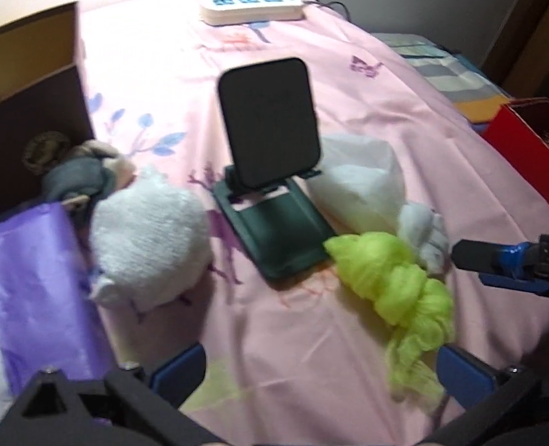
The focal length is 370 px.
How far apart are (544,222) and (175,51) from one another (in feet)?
1.744

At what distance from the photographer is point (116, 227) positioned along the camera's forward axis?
0.696 feet

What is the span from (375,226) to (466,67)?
0.769 meters

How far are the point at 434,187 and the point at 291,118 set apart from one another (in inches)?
7.52

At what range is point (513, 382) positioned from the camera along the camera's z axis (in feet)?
0.234

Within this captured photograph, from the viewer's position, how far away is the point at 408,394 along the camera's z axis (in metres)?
0.223

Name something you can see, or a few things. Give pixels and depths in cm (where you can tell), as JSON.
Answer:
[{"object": "purple tissue pack", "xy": [42, 294], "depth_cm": 17.7}, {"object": "dark folding phone stand", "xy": [271, 166], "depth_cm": 25.7}, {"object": "brown cardboard box", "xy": [2, 147]}, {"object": "grey plush", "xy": [81, 176], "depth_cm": 25.3}]

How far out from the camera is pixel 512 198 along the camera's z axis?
369 millimetres

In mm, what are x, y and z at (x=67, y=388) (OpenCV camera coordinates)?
(-56, 41, 77)

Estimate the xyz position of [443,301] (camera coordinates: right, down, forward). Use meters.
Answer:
(0.115, 0.053, 0.227)

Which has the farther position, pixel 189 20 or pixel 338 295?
pixel 189 20

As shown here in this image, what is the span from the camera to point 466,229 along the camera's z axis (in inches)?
12.96

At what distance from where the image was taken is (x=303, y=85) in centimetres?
25.2

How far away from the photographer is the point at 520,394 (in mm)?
65

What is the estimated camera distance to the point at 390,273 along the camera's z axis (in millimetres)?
238

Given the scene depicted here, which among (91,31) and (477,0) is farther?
(477,0)

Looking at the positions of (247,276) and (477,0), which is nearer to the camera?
(247,276)

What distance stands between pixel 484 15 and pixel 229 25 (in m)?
1.088
